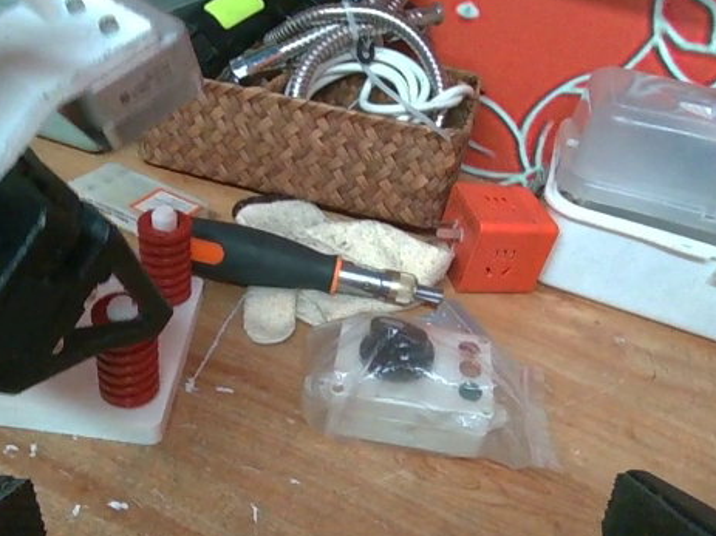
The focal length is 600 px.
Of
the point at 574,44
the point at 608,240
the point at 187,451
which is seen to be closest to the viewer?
the point at 187,451

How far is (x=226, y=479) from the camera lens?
283mm

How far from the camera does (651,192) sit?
40.2 cm

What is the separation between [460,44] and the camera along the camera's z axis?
1.906 ft

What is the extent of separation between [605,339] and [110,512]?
33.3 centimetres

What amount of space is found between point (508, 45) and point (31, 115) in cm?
49.3

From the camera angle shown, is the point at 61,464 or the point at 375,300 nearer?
the point at 61,464

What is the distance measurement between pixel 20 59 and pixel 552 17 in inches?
19.17

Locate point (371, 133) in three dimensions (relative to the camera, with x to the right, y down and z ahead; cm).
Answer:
(0.9, -9.7, 44.1)

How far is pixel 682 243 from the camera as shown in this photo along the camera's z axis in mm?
406

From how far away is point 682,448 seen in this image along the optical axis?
355mm

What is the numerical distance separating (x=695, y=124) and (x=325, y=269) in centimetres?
24.5

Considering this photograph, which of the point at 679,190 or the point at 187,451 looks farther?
the point at 679,190

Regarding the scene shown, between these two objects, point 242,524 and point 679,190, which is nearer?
point 242,524

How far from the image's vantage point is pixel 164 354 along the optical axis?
31.9cm

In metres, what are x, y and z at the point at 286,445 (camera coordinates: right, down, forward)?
(-0.037, 0.092, 0.305)

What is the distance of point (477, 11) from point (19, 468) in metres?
0.52

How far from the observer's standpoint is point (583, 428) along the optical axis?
0.35 meters

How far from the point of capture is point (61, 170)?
1.551 ft

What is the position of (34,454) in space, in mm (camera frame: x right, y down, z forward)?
(-155, 89, 272)

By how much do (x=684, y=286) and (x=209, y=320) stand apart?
0.32m

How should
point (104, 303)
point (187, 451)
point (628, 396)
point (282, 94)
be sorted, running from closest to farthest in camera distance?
point (104, 303)
point (187, 451)
point (628, 396)
point (282, 94)

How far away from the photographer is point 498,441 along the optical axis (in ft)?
0.96
